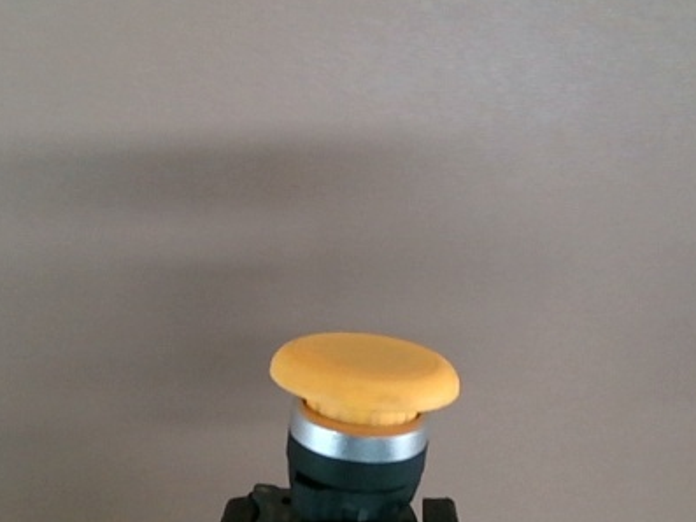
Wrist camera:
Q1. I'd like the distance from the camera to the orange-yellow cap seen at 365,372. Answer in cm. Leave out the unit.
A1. 14.2

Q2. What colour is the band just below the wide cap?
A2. The band is silver.

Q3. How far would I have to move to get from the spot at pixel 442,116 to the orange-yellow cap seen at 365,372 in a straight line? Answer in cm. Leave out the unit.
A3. 20.3

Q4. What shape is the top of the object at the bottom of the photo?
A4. It is a rounded, flattened disc, like a mushroom cap.

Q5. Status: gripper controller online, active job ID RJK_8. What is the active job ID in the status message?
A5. The active job ID is RJK_8.

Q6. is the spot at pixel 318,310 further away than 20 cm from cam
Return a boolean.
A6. true

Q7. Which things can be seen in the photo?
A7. A mushroom-style push button on a dark base is in view, with a plain grayish surface behind it.

